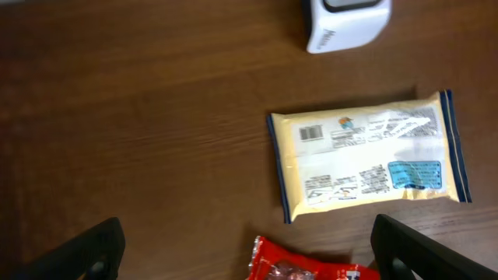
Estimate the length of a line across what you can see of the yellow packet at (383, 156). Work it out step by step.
Physical span ≈ 22.3 cm
Opposite edges: (279, 170), (460, 146)
Apparent span = sqrt((460 - 279)^2 + (170 - 146)^2) = 183 px
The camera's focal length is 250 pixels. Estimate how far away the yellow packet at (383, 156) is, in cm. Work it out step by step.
Depth = focal length * physical span / apparent span = 250 * 22.3 / 183 = 30.5 cm
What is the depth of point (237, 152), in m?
0.333
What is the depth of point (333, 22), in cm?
28.0
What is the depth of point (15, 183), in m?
0.324
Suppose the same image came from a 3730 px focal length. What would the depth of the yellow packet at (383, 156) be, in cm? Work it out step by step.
Depth = focal length * physical span / apparent span = 3730 * 22.3 / 183 = 454.5 cm
